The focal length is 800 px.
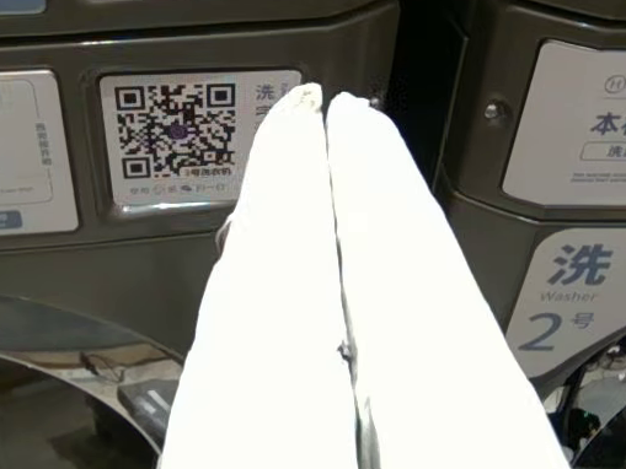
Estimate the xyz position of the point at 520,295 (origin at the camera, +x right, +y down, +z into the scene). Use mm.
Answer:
(135, 38, 543)

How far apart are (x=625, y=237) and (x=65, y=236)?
0.34m

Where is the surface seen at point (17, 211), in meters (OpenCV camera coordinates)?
(-0.158, -0.013, 0.422)

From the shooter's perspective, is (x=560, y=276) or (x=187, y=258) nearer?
(x=187, y=258)

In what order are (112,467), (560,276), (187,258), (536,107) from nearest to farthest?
1. (536,107)
2. (187,258)
3. (560,276)
4. (112,467)

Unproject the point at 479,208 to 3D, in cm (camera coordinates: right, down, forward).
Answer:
(10.0, -1.8, 50.2)

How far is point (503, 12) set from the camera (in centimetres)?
42.0

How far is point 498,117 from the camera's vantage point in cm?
46.2

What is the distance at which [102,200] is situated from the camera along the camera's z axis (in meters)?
0.43

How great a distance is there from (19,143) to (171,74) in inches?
3.32

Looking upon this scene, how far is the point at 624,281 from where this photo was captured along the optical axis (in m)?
0.54

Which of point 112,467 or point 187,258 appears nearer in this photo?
point 187,258

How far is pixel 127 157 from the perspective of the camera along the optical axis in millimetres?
420

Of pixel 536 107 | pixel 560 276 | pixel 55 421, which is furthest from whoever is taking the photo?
pixel 55 421

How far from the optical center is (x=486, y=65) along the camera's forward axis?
44.6 cm

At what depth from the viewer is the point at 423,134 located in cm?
51.8

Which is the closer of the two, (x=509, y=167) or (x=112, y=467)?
(x=509, y=167)

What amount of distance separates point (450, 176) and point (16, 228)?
0.26 m

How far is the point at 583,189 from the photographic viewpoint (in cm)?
48.1

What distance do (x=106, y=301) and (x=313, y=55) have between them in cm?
20.3

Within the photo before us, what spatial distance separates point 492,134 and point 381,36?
0.10 meters

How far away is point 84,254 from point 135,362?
0.12m

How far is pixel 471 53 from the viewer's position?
452mm
